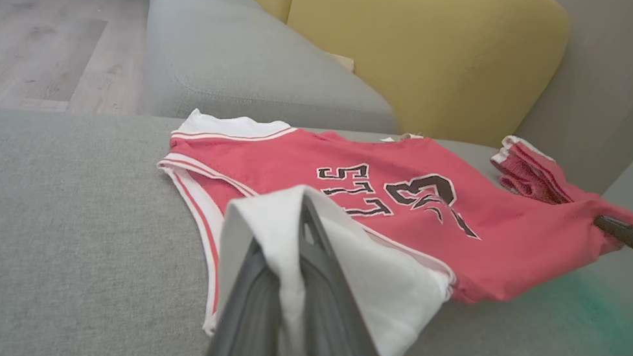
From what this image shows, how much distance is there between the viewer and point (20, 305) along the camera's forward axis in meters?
0.149

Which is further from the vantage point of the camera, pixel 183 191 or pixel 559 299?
pixel 559 299

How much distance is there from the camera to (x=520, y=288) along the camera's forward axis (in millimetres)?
251

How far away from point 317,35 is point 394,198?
113.7 cm

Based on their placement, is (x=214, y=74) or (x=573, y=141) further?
(x=573, y=141)

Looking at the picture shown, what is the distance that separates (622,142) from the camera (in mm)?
776

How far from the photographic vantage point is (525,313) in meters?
0.269

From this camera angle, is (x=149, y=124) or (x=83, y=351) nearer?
(x=83, y=351)

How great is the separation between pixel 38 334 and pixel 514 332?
0.312 metres

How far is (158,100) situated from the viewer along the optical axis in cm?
60.3

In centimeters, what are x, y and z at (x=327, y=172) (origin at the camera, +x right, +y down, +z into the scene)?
(1.1, -0.6, 34.2)

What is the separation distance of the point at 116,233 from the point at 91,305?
2.11 inches

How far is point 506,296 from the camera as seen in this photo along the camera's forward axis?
246mm

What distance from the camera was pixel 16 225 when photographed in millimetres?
184

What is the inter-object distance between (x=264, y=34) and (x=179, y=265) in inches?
35.21

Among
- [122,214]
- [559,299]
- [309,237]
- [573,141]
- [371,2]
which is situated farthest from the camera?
[371,2]

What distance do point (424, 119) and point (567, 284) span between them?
550 millimetres

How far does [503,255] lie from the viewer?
287 millimetres

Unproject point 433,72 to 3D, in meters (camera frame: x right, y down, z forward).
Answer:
(0.281, -0.253, 0.784)

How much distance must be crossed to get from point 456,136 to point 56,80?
1.369 metres

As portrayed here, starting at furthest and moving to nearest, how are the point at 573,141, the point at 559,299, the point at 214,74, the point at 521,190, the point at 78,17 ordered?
1. the point at 78,17
2. the point at 573,141
3. the point at 214,74
4. the point at 521,190
5. the point at 559,299

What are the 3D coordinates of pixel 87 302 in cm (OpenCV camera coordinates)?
(-12.7, 6.9, 16.2)

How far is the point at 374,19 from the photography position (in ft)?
3.219
